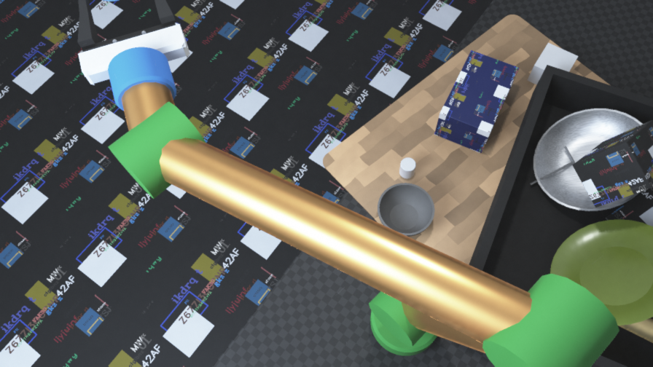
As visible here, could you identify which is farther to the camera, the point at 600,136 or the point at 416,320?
the point at 600,136

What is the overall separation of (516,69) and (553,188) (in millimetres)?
188

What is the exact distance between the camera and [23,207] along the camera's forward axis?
171.2cm

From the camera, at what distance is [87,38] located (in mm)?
657

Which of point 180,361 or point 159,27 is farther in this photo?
point 180,361

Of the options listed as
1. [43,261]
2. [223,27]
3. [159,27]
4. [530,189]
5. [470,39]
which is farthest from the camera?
[223,27]

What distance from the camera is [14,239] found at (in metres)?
1.670

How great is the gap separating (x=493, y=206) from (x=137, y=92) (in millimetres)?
482

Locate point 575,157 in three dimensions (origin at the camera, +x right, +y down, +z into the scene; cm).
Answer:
(37.3, -3.9, 87.0)

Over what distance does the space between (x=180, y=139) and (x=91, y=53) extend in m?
0.171

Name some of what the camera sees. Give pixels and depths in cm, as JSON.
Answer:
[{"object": "plate", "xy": [612, 266], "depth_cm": 73.5}, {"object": "bowl", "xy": [406, 209], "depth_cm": 85.4}, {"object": "box", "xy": [619, 166], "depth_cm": 69.5}]

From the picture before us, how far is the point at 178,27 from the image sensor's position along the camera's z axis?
666 mm

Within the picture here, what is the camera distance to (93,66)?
0.646m

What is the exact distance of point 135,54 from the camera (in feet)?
2.052

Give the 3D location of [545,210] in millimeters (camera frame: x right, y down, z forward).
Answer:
(320, 40, 847)

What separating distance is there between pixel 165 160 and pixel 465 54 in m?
0.593

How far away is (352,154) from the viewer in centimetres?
90.1

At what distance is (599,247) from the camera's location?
2.489 ft
